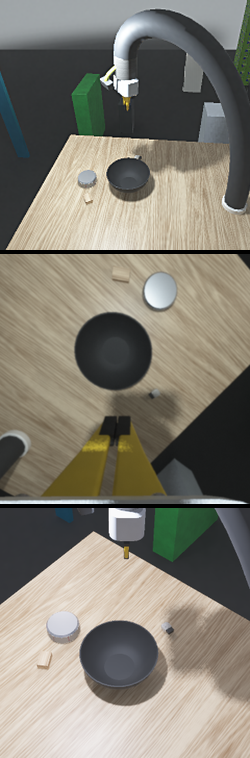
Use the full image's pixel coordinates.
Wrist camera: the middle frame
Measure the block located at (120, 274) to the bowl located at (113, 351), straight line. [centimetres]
Roughly 18.6 cm.

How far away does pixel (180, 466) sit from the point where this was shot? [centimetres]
Pixel (180, 466) sits about 142.3 cm away.

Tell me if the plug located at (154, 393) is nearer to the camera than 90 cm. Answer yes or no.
Yes

